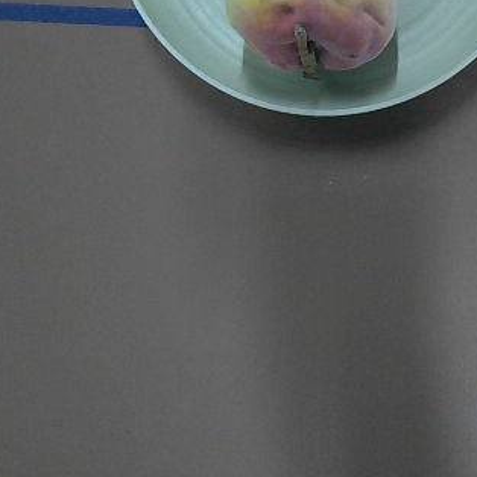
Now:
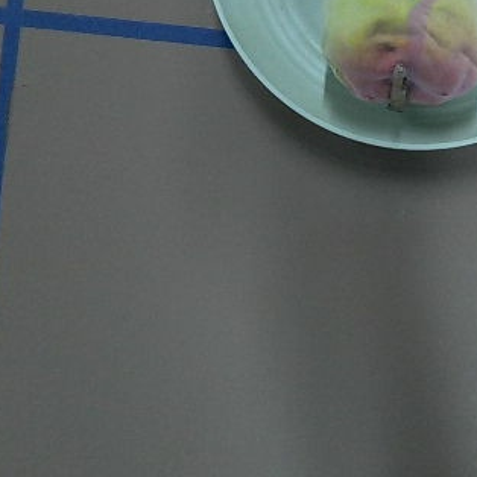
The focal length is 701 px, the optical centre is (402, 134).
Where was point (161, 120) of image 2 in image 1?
[84, 104]
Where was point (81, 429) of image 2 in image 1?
[18, 421]
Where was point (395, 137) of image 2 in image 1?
[313, 105]
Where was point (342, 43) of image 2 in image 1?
[240, 7]
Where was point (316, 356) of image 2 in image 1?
[250, 334]
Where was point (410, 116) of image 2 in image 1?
[329, 84]
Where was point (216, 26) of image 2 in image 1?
[131, 5]
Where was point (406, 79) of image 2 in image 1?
[313, 42]
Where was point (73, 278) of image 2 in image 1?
[4, 269]
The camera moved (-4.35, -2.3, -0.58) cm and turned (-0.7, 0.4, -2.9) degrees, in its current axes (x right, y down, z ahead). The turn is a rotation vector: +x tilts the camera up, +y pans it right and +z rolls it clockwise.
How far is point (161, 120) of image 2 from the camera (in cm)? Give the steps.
In image 1: (84, 104)
Lens distortion: small
With the camera's turn undone = (84, 104) rotated by (0.7, -0.4, 2.9) degrees = (80, 79)
Shift in x = 80 - 161 = -81 px
Pixels from centre = 80 - 402 = -322 px
Depth = (focal length * move right - pixels from centre * move ahead) / shift = (701 * (-4.35) - (-322) * (-0.58)) / (-81) = (-3049.35 - 186.76) / (-81) = -3236.11 / (-81) = 40.0 cm
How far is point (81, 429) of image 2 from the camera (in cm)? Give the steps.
In image 1: (18, 421)
Lens distortion: small
With the camera's turn undone = (18, 421) rotated by (0.7, -0.4, 2.9) degrees = (0, 392)
Shift in x = 0 - 81 = -81 px
Pixels from centre = 0 - 402 = -402 px
Depth = (focal length * move right - pixels from centre * move ahead) / shift = (701 * (-4.35) - (-402) * (-0.58)) / (-81) = (-3049.35 - 233.16) / (-81) = -3282.51 / (-81) = 40.5 cm
